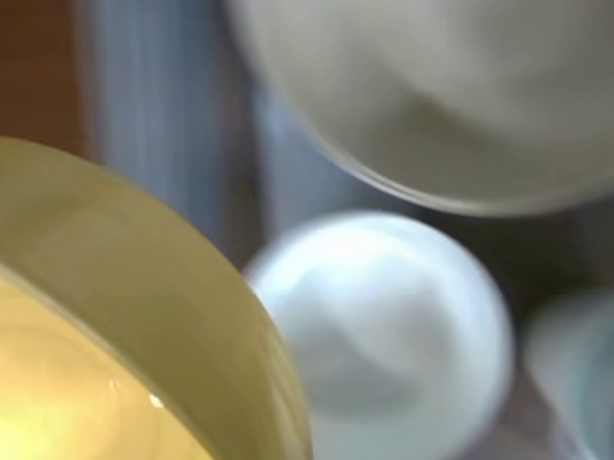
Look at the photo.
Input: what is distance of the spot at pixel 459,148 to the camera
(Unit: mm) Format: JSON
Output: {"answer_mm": 298}
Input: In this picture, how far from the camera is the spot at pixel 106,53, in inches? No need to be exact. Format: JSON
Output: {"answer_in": 13}
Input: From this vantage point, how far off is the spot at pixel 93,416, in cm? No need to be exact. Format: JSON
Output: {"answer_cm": 12}
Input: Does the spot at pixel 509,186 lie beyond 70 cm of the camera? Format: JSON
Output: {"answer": false}
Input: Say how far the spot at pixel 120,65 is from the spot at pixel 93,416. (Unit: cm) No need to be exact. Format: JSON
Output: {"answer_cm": 24}
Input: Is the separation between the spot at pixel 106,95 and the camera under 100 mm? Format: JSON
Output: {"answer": false}
